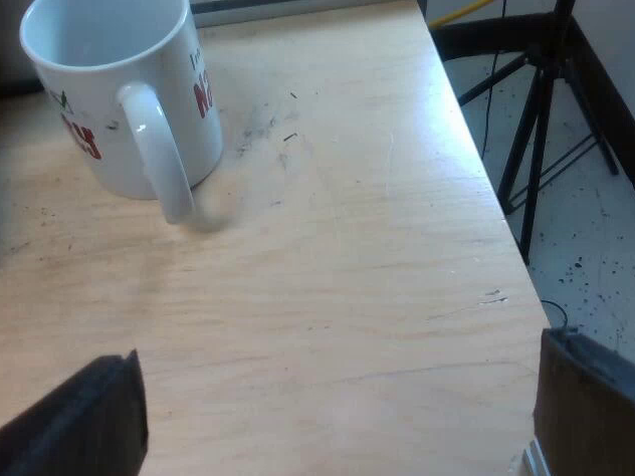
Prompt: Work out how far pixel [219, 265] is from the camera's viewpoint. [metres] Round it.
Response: Around 0.33 meters

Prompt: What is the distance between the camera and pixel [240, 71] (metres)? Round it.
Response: Around 0.42 meters

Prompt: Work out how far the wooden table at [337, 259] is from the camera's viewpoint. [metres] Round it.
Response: Around 0.33 meters

